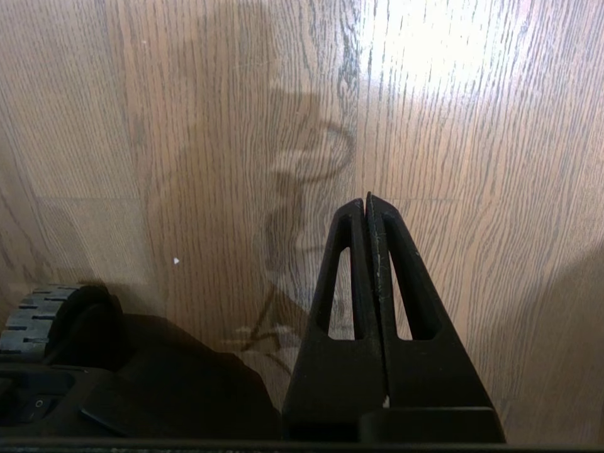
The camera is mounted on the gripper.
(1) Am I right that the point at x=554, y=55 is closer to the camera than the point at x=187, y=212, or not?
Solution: yep
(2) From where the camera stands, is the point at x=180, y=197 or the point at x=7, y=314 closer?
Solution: the point at x=180, y=197
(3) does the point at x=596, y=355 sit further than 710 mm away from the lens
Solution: nope
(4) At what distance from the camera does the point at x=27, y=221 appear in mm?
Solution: 513 mm
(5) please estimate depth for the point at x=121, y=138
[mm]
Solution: 460 mm
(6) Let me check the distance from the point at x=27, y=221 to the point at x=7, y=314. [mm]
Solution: 155 mm
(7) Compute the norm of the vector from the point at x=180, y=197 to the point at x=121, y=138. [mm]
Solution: 89 mm
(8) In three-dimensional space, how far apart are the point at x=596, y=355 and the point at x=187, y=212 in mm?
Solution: 581 mm
